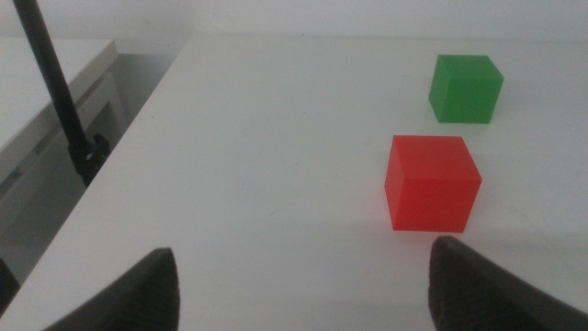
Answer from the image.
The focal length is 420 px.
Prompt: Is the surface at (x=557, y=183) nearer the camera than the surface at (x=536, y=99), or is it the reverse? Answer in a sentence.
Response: It looks like the surface at (x=557, y=183) is nearer.

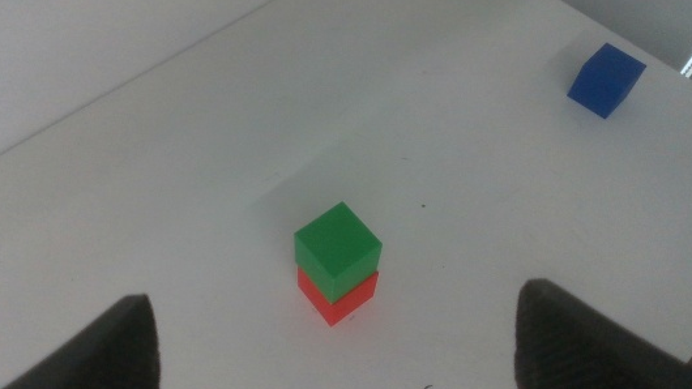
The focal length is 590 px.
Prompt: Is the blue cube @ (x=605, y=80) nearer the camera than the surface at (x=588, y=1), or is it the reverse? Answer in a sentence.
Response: It looks like the blue cube @ (x=605, y=80) is nearer.

